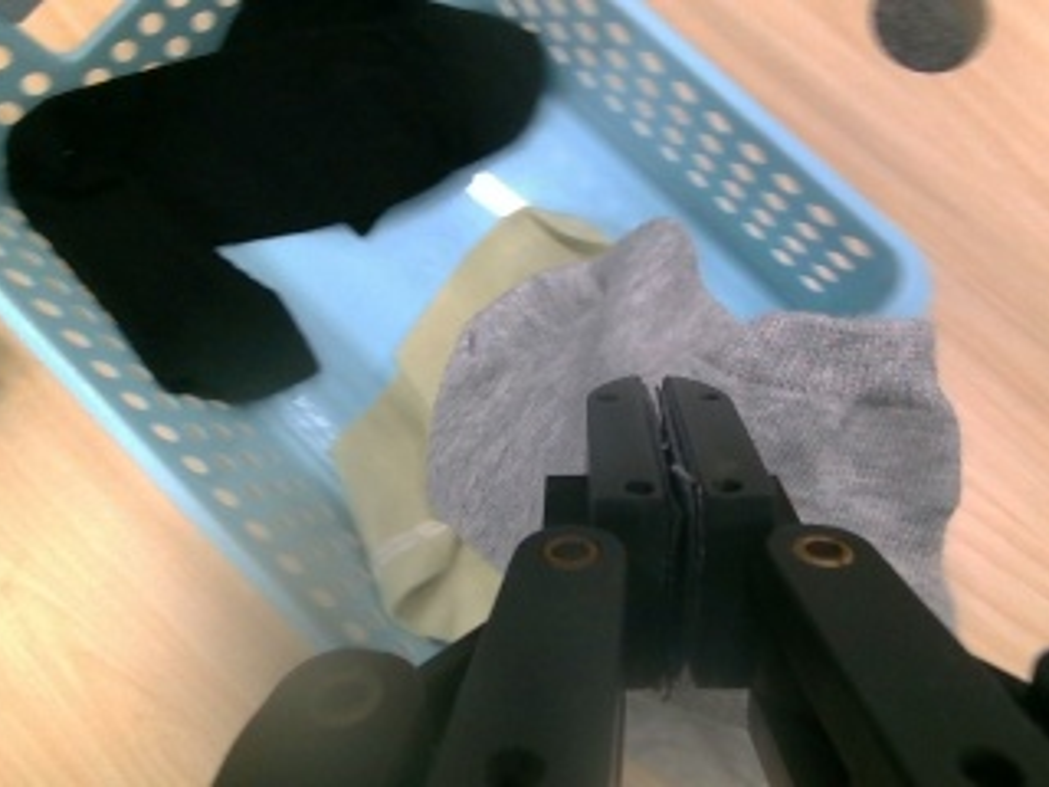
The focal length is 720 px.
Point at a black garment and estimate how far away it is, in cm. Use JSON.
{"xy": [263, 139], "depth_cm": 29.7}
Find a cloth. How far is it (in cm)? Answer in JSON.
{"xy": [437, 582], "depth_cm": 26.5}
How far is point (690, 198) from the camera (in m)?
0.293
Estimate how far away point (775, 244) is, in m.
0.270
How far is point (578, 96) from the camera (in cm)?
29.9
